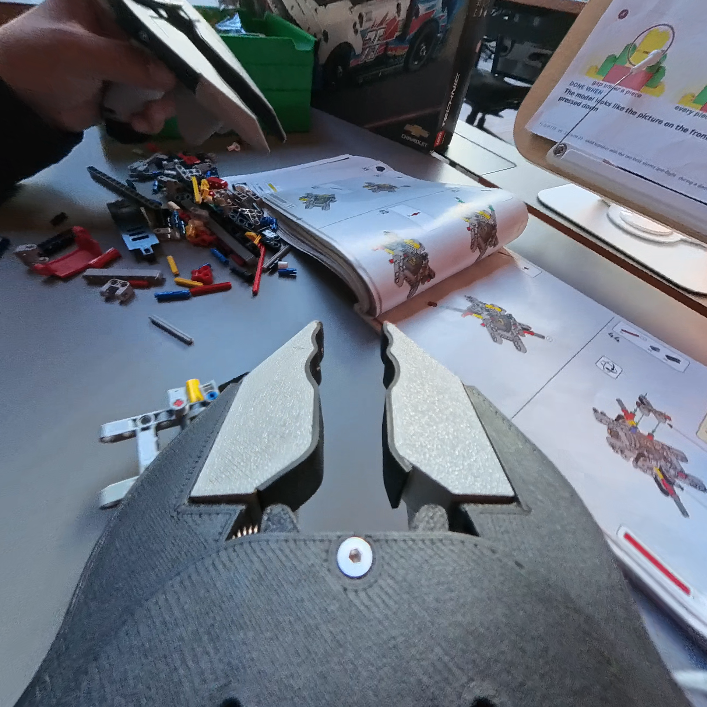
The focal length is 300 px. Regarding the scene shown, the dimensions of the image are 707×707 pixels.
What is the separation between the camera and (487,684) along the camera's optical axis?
0.038m

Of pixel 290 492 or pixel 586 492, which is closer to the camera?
pixel 290 492

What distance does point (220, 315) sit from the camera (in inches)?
8.94

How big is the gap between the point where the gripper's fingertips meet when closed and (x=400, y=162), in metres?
0.390

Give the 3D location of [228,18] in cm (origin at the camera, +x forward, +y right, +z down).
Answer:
(46.6, -19.6, -52.5)

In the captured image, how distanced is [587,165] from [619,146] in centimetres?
2.8

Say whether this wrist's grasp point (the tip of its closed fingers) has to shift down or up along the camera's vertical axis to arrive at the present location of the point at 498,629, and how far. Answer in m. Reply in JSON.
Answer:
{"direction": "down", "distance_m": 0.053}

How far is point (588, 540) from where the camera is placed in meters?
0.056

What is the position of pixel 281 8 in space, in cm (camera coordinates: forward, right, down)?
(46.8, -11.3, -54.4)

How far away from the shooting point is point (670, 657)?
0.133 meters

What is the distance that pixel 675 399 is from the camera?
0.215m

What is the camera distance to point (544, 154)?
325mm

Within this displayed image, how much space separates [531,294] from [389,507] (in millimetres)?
227

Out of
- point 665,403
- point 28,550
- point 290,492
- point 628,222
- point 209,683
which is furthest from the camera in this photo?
point 628,222

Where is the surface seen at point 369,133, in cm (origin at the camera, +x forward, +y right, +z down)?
(48.9, 2.7, -36.3)

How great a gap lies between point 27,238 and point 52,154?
0.080 metres

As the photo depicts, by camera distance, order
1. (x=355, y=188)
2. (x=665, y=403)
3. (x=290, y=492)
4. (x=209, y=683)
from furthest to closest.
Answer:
(x=355, y=188), (x=665, y=403), (x=290, y=492), (x=209, y=683)

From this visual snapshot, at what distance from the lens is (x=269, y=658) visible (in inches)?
1.56

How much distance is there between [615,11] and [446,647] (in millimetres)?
489

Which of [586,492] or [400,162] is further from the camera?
[400,162]

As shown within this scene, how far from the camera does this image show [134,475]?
0.156 m

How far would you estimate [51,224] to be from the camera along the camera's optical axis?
0.270m

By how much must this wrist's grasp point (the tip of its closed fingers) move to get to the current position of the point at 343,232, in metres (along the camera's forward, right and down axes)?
(0.091, -0.008, -0.085)

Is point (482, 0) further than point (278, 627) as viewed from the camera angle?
Yes

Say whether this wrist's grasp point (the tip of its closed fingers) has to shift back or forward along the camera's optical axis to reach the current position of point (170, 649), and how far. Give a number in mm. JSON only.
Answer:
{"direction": "back", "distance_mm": 113}

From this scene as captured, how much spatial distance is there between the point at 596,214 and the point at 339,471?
18.21 inches

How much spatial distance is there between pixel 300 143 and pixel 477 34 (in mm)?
259
